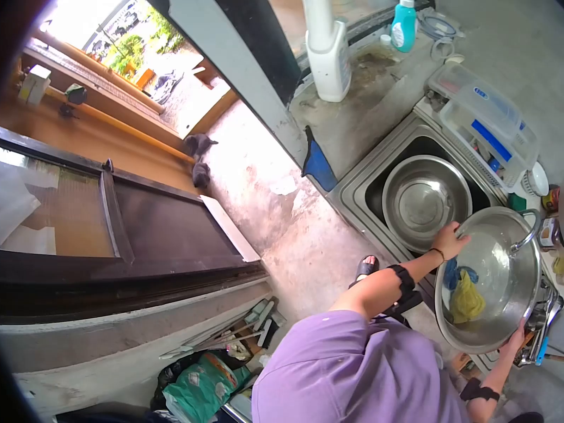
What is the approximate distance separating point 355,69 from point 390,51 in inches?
4.42

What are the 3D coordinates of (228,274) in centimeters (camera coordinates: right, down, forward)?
(-29.0, 33.1, 109.8)

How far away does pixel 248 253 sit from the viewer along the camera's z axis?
1395 mm

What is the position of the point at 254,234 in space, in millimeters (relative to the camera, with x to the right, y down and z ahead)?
(-210, 167, 1617)

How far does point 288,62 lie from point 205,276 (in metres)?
0.883

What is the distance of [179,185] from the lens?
1499 mm

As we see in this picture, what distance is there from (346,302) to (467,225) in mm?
392

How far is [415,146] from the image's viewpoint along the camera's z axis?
4.589 ft

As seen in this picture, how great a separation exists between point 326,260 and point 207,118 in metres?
1.739

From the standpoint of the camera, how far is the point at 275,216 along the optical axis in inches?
62.28

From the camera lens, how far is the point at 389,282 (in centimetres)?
35.5

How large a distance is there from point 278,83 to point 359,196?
1.470 feet

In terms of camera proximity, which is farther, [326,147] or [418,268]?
[326,147]

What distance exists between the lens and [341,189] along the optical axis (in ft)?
2.171

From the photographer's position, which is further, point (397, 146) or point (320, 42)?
point (397, 146)

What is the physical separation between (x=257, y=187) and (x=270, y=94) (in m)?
1.356

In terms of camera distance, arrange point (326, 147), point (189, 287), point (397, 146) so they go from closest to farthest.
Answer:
point (326, 147) → point (397, 146) → point (189, 287)

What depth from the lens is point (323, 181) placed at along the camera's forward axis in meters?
0.638

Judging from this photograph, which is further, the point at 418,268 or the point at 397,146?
the point at 397,146

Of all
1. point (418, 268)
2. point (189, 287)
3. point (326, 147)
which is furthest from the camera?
point (189, 287)

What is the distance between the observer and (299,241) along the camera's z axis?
1.451 meters

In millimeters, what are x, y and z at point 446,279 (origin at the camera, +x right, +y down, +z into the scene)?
(472, 194, 474)

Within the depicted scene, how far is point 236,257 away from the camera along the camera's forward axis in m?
1.363
